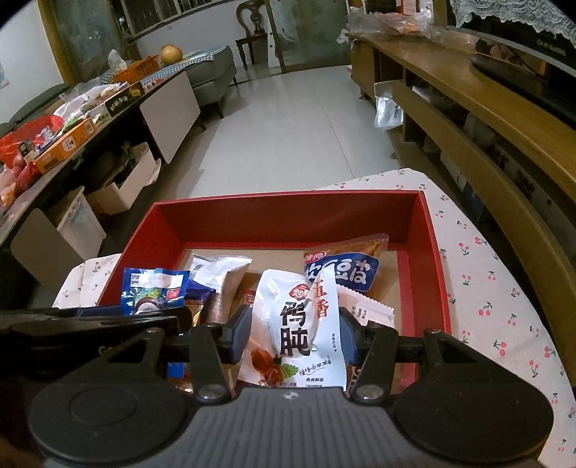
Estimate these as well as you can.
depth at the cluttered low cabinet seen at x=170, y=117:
950mm.
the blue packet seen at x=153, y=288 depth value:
204mm.
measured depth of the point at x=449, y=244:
255mm.
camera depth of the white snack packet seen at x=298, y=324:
135mm.
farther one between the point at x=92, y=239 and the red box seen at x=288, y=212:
The point at x=92, y=239.
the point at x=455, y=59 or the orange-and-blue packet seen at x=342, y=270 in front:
The orange-and-blue packet seen at x=342, y=270.
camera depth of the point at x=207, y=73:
1180mm.
